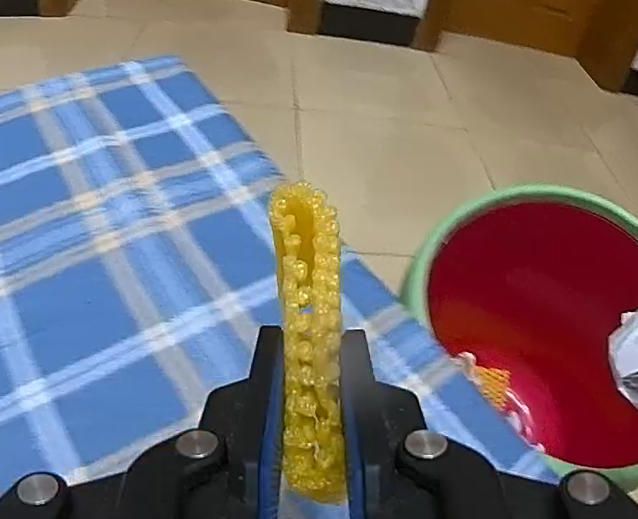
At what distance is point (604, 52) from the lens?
1881 mm

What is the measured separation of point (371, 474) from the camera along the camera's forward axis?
7.6 centimetres

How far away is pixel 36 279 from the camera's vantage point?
0.804 ft

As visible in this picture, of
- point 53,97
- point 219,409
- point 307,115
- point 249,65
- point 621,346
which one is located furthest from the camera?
point 249,65

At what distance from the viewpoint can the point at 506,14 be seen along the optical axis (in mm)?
1873

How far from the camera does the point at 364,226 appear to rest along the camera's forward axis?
1122 millimetres

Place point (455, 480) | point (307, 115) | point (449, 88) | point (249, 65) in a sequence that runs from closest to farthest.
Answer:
point (455, 480)
point (307, 115)
point (249, 65)
point (449, 88)

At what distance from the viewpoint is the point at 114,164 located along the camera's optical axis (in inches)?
12.19

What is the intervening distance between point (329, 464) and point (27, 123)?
12.93 inches

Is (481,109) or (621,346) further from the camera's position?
(481,109)

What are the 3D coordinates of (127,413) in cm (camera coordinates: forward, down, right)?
(21.2, 6.8, -8.2)

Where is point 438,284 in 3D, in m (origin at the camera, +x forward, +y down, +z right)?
(0.425, 0.021, 0.098)

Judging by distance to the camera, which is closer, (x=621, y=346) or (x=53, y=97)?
(x=621, y=346)

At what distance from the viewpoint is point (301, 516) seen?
0.643ft

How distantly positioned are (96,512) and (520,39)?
2.305 meters

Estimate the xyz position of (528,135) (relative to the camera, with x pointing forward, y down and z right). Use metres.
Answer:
(1.508, -0.374, 0.651)

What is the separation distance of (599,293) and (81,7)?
1.848m

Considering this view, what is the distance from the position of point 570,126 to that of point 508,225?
56.90 inches

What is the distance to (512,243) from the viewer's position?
0.431 meters

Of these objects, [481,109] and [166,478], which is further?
[481,109]

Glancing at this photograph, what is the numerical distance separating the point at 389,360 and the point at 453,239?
0.162 meters

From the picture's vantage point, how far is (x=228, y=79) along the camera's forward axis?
1.410m

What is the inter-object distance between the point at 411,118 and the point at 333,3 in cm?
52.0
